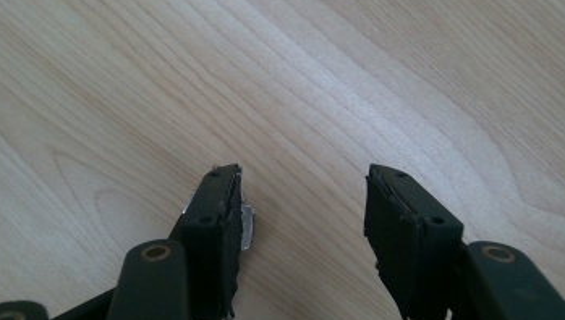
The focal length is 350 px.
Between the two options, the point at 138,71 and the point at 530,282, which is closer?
the point at 530,282

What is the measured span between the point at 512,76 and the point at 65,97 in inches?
7.88

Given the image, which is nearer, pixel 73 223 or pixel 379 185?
pixel 379 185

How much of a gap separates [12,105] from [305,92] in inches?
5.39

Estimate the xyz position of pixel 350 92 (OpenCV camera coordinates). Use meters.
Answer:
(0.030, -0.029, 0.157)

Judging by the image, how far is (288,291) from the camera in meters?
0.157

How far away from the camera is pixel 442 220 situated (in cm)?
7.3

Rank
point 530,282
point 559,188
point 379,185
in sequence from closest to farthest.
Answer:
1. point 530,282
2. point 379,185
3. point 559,188

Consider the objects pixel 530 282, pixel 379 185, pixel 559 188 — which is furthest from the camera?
pixel 559 188

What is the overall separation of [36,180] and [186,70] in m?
0.088

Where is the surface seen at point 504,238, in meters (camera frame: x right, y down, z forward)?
(0.097, 0.035, 0.154)

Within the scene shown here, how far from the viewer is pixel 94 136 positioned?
0.160 m

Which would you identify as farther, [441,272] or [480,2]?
[480,2]

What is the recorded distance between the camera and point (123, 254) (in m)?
0.159

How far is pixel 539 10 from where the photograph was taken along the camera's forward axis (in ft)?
0.507

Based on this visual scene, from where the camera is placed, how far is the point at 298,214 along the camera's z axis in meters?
0.157

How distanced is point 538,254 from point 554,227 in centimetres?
1.4

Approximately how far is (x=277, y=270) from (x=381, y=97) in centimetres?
9.0

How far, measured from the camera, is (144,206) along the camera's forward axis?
15.9cm

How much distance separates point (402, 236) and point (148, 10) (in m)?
0.147

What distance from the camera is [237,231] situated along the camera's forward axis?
9.1 cm

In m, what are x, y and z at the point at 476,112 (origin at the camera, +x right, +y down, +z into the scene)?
(0.084, -0.021, 0.155)

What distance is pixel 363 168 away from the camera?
0.156m
